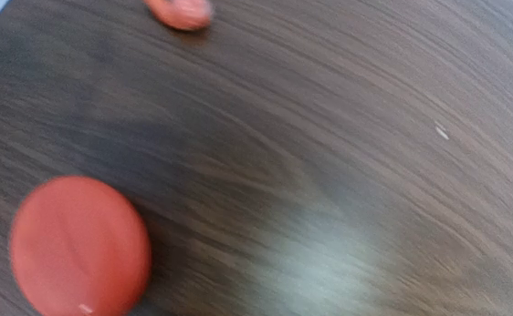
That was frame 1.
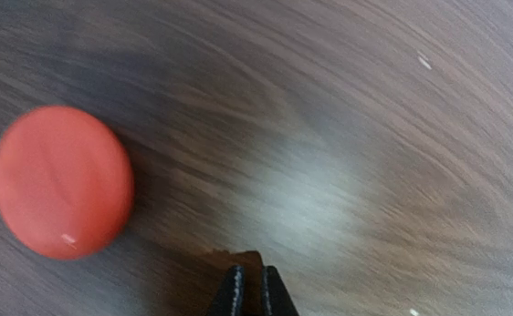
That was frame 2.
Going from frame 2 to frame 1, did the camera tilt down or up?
Up.
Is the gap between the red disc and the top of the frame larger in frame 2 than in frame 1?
No.
